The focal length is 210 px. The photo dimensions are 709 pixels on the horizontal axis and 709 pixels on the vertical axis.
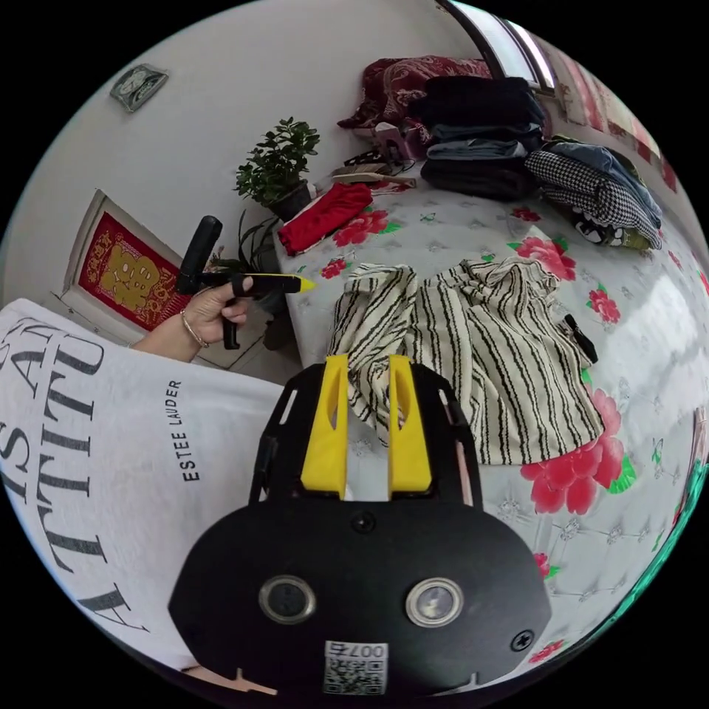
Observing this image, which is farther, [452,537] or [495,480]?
[495,480]

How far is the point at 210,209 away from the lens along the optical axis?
0.950 metres

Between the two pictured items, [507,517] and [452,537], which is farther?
[507,517]

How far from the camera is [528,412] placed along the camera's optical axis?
0.778 feet

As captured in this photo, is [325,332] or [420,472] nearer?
[420,472]

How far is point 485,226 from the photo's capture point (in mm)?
437

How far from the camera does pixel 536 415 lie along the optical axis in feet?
0.752

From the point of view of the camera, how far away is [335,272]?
23.11 inches

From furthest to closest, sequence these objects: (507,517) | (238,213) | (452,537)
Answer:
(238,213) → (507,517) → (452,537)

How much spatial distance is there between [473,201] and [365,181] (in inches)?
22.19

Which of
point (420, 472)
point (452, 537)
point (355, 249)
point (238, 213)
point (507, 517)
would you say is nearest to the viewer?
point (452, 537)

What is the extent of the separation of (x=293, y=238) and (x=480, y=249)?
0.690 m

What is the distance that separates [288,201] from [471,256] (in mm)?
878

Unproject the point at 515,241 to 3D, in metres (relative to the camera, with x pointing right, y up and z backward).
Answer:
(0.407, 0.305, -0.377)

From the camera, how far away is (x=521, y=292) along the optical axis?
30.0cm

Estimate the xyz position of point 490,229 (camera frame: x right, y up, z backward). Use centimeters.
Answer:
(37.2, 36.1, -42.5)

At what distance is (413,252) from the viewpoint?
488mm

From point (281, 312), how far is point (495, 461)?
5.046ft

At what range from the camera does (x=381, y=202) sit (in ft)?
2.276

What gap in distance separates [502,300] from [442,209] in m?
0.442

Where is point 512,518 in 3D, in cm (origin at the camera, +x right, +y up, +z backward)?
(22.1, -22.0, -18.6)

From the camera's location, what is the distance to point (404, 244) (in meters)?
0.519

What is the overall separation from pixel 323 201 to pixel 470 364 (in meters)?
0.896
